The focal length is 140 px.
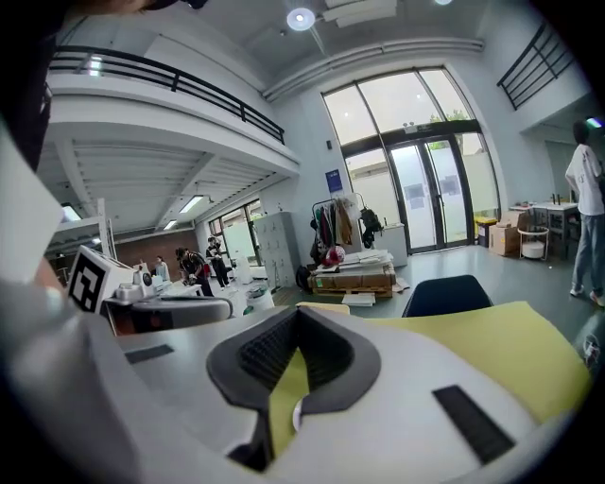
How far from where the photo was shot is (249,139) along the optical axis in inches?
74.00

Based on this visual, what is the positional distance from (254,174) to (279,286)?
9.301 feet

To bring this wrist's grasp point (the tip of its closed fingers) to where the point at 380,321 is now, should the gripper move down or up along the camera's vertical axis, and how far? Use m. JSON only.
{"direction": "down", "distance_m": 0.273}

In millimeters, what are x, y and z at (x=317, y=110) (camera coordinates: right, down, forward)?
(401, -3113, 2766)

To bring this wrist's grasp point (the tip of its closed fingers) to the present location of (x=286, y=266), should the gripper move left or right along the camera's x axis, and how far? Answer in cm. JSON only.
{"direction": "left", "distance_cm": 31.8}

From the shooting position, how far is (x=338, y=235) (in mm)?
2586

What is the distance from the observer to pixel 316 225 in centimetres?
299.8

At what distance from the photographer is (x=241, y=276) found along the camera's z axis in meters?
4.447

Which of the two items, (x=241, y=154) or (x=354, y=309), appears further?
(x=241, y=154)

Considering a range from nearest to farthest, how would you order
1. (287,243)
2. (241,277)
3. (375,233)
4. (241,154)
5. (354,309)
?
(354,309)
(241,154)
(375,233)
(287,243)
(241,277)

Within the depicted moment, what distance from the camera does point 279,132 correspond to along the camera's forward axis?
3105 millimetres

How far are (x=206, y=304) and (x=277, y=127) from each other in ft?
13.227

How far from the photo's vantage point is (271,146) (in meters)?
2.264

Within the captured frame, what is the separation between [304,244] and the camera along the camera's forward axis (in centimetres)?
351.3

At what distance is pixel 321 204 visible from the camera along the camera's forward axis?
292.2 cm

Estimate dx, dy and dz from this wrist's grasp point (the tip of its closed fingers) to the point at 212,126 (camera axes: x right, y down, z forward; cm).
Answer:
(-108.4, -144.2, 122.0)

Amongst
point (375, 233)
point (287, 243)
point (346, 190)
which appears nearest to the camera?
point (375, 233)

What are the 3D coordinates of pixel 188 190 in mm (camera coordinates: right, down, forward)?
(-2624, -1128, 2759)

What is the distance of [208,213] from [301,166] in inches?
160.37

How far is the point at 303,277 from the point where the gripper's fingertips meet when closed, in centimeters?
234.5

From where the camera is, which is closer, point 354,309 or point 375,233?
point 354,309

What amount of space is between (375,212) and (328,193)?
1135 mm

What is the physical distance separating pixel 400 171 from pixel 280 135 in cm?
295.3

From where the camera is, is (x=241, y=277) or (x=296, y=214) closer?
(x=296, y=214)

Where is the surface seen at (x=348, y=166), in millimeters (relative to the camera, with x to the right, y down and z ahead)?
(1111, -1671, 3038)

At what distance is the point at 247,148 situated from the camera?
1.843 metres

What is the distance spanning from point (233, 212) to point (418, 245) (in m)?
5.674
